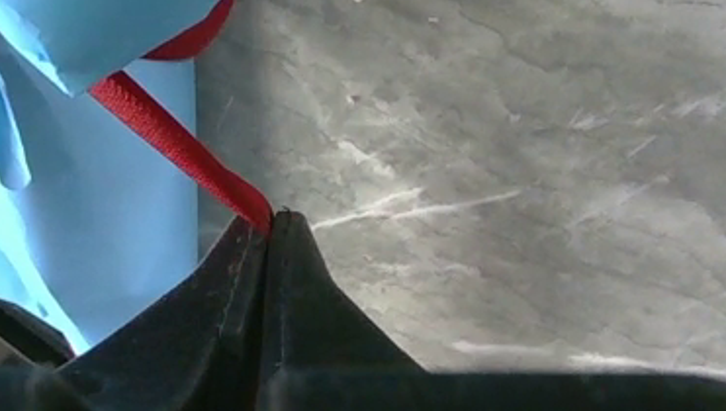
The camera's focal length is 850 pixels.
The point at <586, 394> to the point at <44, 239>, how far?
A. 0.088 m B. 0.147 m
B.
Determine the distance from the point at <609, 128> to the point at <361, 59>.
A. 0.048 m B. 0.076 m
A.
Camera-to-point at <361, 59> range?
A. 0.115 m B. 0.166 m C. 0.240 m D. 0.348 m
B.
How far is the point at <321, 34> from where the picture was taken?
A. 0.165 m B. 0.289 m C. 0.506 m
A.
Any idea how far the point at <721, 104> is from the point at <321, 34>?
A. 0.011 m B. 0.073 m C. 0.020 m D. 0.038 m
B.
